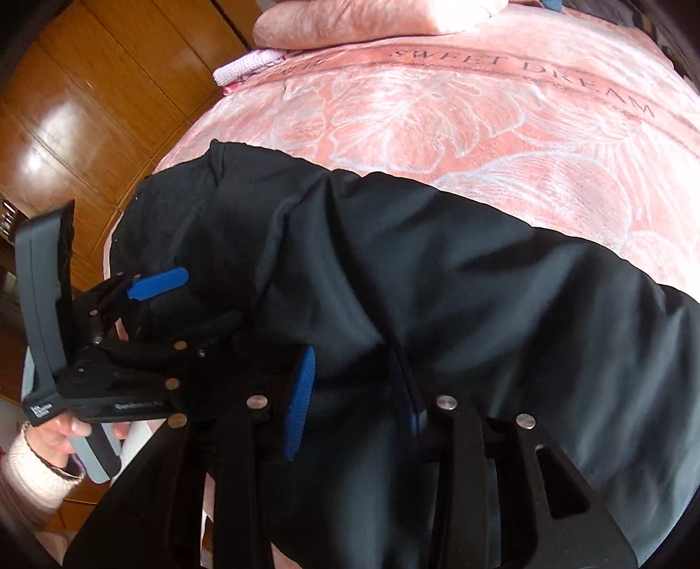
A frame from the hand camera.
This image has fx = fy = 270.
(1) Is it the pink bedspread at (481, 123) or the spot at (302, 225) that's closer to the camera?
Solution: The spot at (302, 225).
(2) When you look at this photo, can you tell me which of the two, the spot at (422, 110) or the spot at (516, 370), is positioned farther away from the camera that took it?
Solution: The spot at (422, 110).
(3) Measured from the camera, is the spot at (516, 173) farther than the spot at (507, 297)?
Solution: Yes.
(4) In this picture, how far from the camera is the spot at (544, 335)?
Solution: Around 9.5 cm.
